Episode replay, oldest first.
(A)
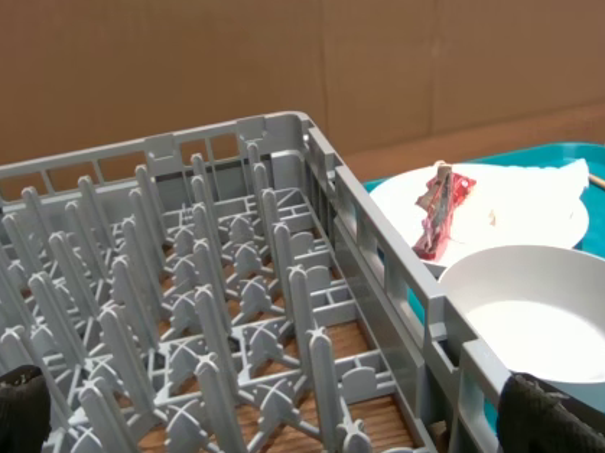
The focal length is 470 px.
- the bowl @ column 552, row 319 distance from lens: 32.0 centimetres
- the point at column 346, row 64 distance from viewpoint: 57.5 centimetres
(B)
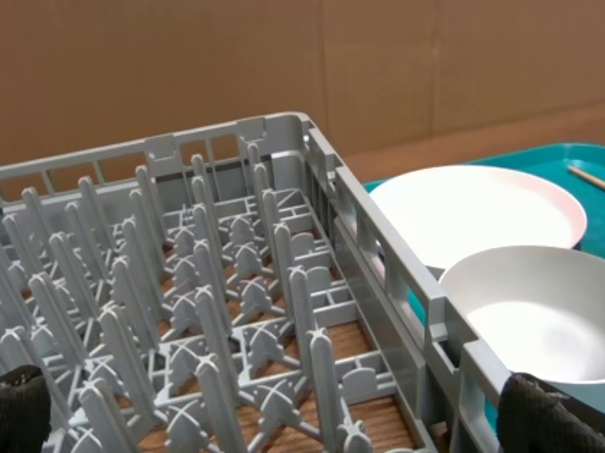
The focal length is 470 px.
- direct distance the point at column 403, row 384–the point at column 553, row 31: 55.4 centimetres
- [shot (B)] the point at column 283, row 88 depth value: 57.1 centimetres
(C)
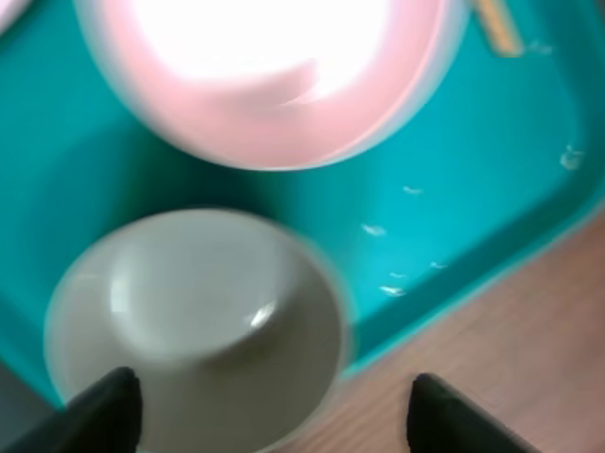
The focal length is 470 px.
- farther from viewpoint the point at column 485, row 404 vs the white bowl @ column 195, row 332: The point at column 485, row 404
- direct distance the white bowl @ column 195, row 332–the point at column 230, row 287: 3.1 centimetres
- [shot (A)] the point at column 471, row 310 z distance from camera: 33.0 centimetres
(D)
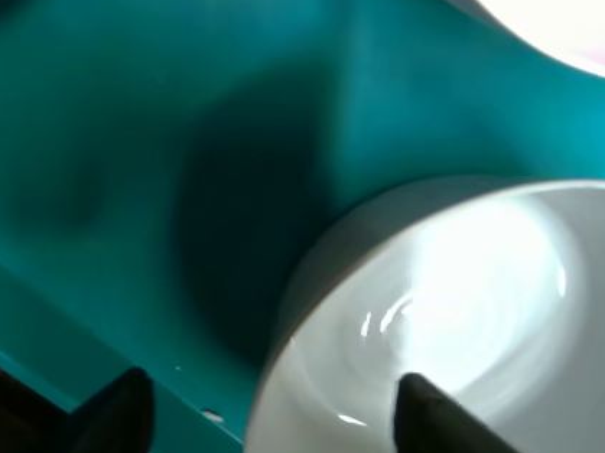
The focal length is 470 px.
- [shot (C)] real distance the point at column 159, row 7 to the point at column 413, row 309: 18.1 centimetres
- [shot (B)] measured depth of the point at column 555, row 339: 30.8 centimetres
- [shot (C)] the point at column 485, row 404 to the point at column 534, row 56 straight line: 19.7 centimetres
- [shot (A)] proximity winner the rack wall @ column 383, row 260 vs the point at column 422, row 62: The rack wall @ column 383, row 260
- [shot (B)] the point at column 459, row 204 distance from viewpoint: 46.9 centimetres
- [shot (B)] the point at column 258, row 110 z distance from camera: 57.7 centimetres
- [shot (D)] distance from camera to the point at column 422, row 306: 14.4 centimetres
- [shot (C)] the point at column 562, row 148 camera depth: 23.3 centimetres
